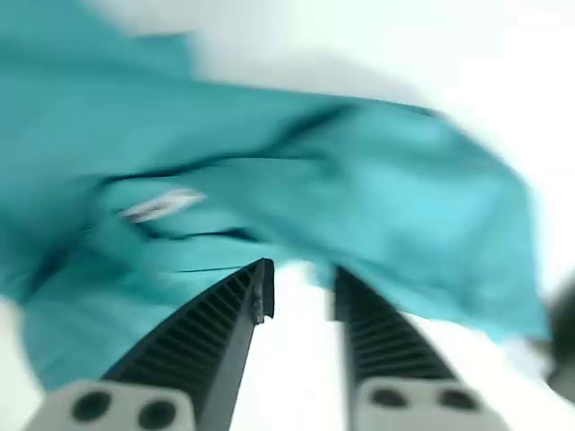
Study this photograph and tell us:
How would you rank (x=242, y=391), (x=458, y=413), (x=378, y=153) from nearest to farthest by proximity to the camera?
(x=458, y=413) < (x=378, y=153) < (x=242, y=391)

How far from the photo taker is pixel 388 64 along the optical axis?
0.18 m

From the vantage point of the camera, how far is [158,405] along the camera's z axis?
0.241 feet

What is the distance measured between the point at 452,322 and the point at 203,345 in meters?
0.16

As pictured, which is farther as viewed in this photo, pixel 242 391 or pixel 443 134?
pixel 242 391

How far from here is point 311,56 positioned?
6.93 inches

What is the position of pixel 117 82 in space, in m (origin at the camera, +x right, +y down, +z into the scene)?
(-0.077, -0.058, 0.175)

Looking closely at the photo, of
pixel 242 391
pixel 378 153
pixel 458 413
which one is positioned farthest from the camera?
pixel 242 391

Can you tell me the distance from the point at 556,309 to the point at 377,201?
12.1 centimetres

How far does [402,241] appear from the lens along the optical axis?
0.19m

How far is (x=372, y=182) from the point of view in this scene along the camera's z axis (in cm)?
17.7

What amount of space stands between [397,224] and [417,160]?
0.03 metres

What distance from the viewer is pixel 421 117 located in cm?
17.9

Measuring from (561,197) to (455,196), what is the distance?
5.9 centimetres

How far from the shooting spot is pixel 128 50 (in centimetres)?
17.4

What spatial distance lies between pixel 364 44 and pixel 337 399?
0.625 ft

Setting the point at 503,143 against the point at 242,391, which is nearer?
the point at 503,143

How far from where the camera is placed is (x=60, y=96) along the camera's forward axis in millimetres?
174

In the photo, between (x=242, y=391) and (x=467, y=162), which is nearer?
(x=467, y=162)

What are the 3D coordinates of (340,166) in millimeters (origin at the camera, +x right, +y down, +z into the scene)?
(19, -21, 175)

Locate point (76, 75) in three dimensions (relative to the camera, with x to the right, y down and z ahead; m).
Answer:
(-0.093, -0.059, 0.172)

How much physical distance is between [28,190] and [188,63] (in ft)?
0.30

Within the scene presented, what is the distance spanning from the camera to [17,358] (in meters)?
0.23
